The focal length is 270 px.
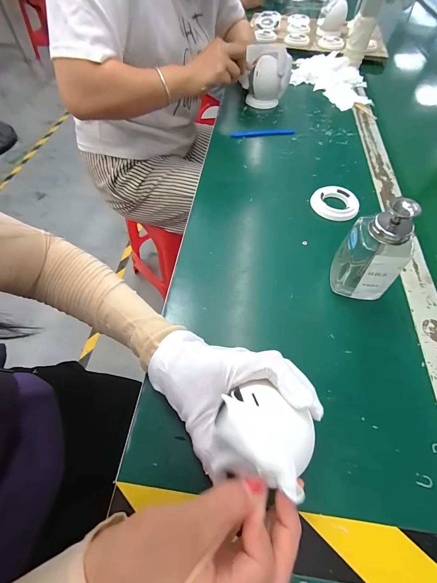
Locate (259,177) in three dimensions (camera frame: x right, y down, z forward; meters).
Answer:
(0.071, -0.197, 0.472)

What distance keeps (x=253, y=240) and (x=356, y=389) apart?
22.7 centimetres

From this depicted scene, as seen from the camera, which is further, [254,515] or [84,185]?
[84,185]

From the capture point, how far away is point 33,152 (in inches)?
74.14

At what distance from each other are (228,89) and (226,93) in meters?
0.011

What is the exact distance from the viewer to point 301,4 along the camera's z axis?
1141mm

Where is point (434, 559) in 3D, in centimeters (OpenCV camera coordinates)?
(16.8, 20.8, 21.2)

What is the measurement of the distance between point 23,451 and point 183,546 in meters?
0.250

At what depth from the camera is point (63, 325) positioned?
1196mm

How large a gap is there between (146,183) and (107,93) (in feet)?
0.806

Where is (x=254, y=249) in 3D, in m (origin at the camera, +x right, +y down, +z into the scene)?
(0.051, -0.059, 0.386)

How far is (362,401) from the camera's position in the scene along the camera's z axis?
0.275 meters

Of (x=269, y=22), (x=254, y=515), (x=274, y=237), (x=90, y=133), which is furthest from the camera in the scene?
(x=269, y=22)

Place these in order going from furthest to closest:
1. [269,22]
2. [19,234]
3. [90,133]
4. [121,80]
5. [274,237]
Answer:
[269,22]
[90,133]
[121,80]
[274,237]
[19,234]

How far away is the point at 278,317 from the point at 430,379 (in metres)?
0.169

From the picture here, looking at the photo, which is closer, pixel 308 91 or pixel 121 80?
pixel 121 80

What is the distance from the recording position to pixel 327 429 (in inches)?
10.24

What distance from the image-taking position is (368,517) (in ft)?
0.739

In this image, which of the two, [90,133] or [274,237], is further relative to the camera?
[90,133]

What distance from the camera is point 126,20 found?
1.628 ft

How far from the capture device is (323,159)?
1.692ft

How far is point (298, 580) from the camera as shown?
0.203 m

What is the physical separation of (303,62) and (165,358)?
920 mm
